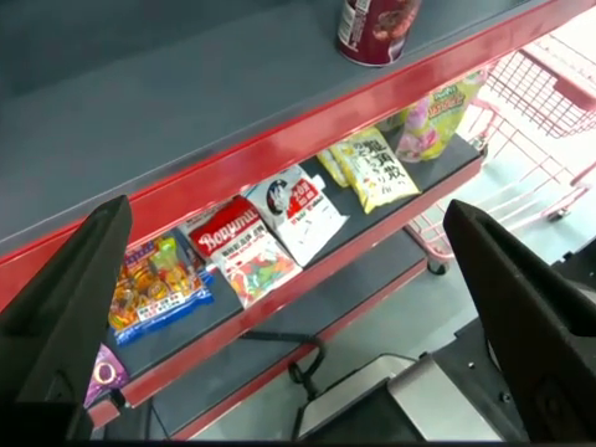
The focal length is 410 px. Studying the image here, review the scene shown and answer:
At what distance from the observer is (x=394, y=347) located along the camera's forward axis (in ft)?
4.039

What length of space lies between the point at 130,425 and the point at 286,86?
0.845m

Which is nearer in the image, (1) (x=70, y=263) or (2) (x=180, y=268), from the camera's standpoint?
(1) (x=70, y=263)

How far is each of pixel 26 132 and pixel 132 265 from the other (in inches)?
15.00

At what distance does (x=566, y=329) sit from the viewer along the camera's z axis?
0.274 feet

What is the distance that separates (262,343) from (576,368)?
3.466 ft

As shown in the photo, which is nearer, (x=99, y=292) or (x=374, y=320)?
(x=99, y=292)

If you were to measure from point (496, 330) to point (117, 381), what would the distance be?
620 millimetres

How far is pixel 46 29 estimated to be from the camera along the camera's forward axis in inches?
15.18

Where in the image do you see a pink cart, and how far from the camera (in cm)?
(571, 75), 78.1 cm

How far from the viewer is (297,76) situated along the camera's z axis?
37.8cm

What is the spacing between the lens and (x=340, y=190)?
2.748ft

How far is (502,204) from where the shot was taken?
153.2 cm

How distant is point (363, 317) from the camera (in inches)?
49.50

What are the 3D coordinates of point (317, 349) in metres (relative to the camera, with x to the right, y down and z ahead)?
(0.053, 0.362, 1.170)

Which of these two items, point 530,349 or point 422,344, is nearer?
point 530,349

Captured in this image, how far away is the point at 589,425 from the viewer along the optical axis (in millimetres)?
76

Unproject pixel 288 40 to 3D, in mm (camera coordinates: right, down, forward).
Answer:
(-10, -182, 408)
